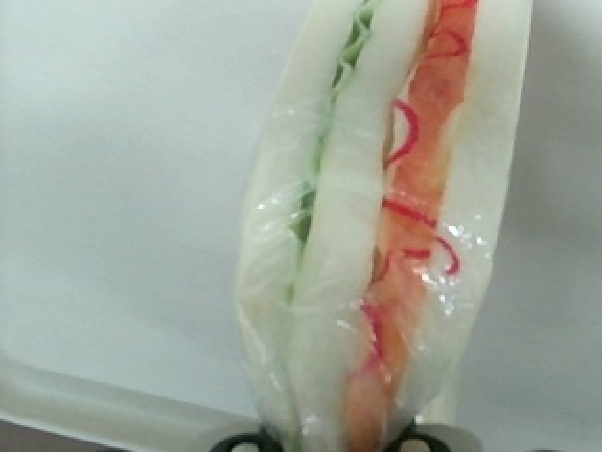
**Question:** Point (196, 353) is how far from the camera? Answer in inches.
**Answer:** 11.4 inches or so.

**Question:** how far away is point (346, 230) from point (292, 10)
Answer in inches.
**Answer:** About 4.5 inches apart.

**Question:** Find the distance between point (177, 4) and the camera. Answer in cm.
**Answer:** Close to 23.5 centimeters.

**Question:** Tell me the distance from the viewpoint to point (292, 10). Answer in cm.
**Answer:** It's roughly 22.7 centimeters from the lens.

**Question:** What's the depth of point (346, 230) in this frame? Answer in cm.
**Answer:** It's roughly 13.5 centimeters from the lens.

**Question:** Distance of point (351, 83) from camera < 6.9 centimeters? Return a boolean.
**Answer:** False

